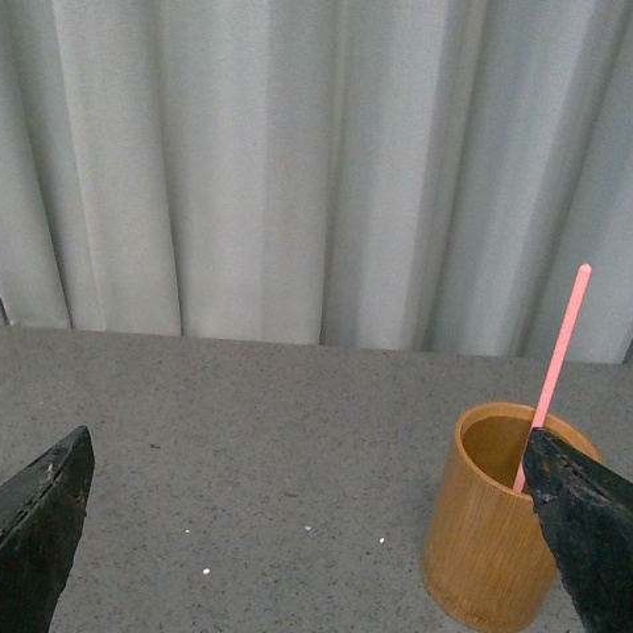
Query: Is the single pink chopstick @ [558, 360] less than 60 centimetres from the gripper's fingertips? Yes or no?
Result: Yes.
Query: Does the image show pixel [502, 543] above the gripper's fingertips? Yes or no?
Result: No.
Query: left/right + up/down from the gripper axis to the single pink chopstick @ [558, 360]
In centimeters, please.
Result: right by 17.8, down by 11.1
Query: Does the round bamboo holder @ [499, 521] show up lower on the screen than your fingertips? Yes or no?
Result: Yes.
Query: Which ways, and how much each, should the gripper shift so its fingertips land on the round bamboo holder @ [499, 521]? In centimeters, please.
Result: right by 12.8, down by 17.2, forward by 12.1
